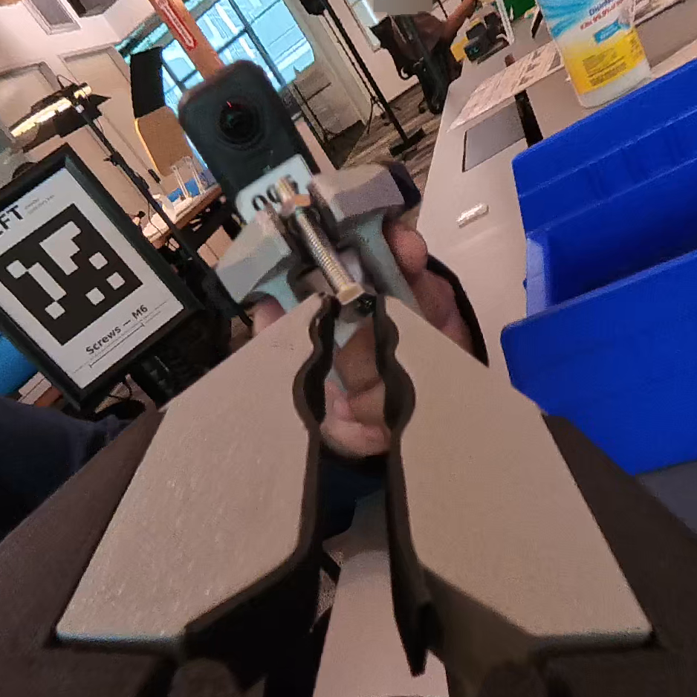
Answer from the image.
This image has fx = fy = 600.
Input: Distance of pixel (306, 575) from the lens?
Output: 74 mm.
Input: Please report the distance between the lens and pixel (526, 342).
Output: 226 mm.
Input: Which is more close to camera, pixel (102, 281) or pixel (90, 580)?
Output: Pixel (90, 580).
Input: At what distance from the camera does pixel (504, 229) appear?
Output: 586 mm.
